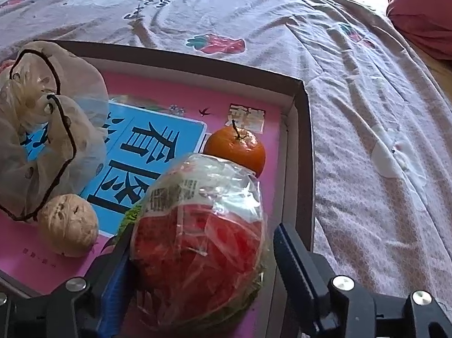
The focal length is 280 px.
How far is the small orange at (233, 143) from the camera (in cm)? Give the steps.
Actual size ≈ 3.5 cm
Endpoints: (211, 134), (266, 157)
Size in the image = √((266 - 211)² + (157 - 134)²) = 60 px
Depth = focal length × actual size / size in the image = 280 × 3.5 / 60 = 16.3 cm
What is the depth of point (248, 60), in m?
0.310
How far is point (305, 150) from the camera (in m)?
0.175
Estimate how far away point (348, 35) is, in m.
0.401
